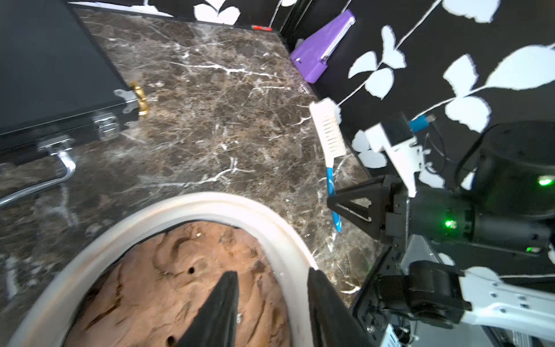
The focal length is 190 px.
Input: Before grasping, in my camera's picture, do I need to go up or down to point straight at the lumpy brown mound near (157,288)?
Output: down
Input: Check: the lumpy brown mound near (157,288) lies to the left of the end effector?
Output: yes
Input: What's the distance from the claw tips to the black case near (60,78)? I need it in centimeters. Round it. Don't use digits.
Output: thirty-four centimetres
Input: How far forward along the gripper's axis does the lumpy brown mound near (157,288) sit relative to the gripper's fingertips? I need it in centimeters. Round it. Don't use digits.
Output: four centimetres
